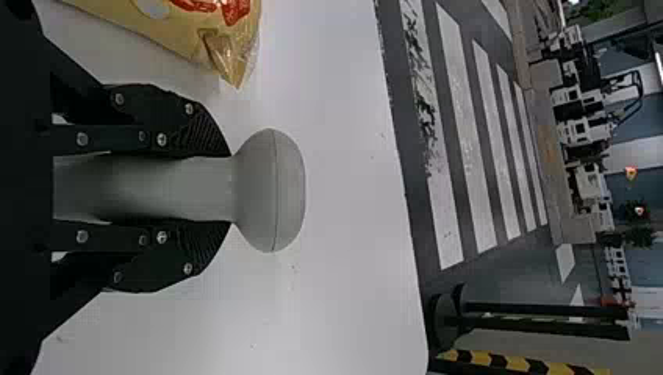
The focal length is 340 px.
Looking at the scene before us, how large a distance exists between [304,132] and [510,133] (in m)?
4.710

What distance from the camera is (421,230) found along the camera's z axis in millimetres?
2098

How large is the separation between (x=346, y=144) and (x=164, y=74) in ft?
0.668

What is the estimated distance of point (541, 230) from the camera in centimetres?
488.6

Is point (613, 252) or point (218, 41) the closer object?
point (218, 41)

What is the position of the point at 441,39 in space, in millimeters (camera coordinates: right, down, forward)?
(927, -1296, 2990)

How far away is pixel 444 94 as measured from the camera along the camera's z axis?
2812 mm

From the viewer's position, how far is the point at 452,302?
215.6 cm

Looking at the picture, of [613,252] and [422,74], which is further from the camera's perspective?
[613,252]

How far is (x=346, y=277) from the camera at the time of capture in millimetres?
355

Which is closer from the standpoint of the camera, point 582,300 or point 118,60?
point 118,60

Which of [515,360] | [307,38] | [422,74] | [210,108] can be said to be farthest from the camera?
[422,74]

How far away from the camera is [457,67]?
319.5cm

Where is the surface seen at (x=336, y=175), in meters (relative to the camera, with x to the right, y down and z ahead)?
(0.000, -0.011, 0.371)

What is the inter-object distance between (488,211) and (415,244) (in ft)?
5.000

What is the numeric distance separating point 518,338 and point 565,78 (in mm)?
7590

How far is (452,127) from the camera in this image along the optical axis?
283.0 cm

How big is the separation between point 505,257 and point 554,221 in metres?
2.871

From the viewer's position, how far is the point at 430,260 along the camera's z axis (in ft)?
6.982

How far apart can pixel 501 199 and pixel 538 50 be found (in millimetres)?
3787

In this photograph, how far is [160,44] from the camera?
0.757 ft

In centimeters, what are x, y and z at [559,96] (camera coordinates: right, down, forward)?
(506.1, -205.4, 767.7)

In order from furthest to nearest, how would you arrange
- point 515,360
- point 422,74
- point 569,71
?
point 569,71 → point 422,74 → point 515,360
